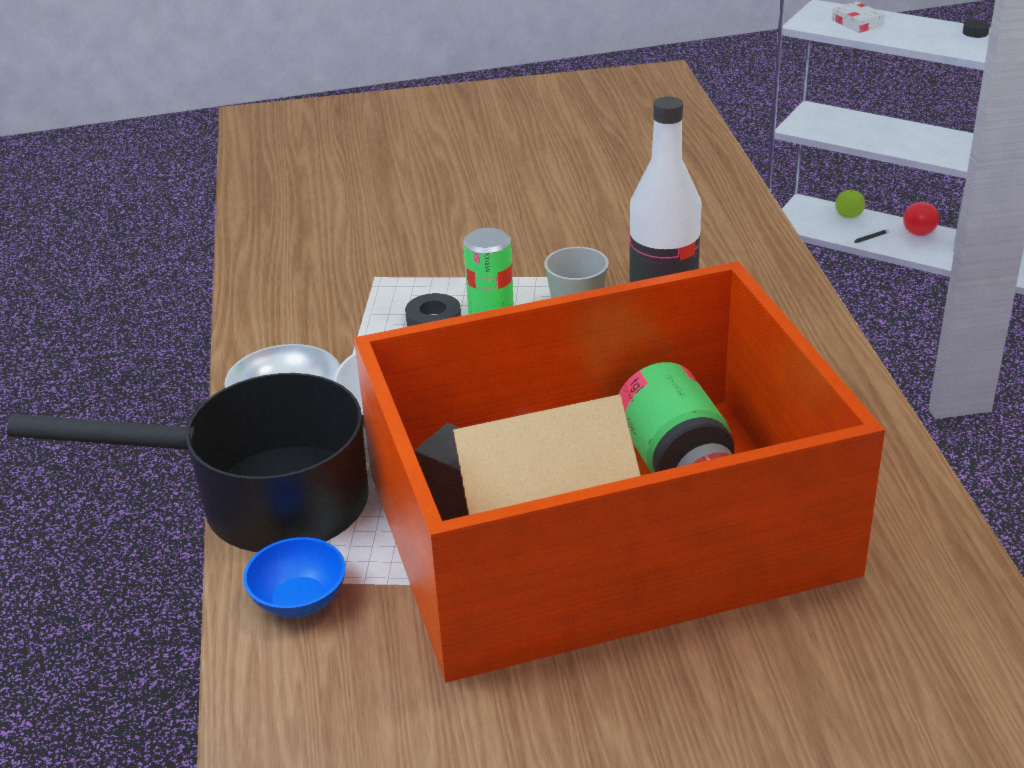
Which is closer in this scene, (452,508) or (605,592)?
(605,592)

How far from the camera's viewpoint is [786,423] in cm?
137.3

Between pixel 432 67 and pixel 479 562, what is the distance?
10.653 feet

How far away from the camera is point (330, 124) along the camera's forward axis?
7.028 ft

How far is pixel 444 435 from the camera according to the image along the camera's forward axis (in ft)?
4.385

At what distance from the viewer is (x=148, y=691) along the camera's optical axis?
2.271 meters

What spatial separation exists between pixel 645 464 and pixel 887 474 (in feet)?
0.795

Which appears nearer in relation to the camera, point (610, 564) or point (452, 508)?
point (610, 564)

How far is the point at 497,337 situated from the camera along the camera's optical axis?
1388 millimetres

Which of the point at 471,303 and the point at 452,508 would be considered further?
the point at 471,303

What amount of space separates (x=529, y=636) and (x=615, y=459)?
0.170 metres

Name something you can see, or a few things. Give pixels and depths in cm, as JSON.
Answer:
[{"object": "bowl", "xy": [295, 576], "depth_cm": 132.7}, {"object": "pot", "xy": [255, 445], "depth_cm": 147.6}]

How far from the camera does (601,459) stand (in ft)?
4.065

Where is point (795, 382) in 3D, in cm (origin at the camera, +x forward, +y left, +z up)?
(133.3, -26.7, 0.1)

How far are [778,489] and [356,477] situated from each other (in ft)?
1.359

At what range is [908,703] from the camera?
3.865 ft

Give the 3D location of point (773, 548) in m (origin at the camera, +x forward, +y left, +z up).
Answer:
(1.245, -0.231, -0.145)

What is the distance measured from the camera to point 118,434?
1357 mm
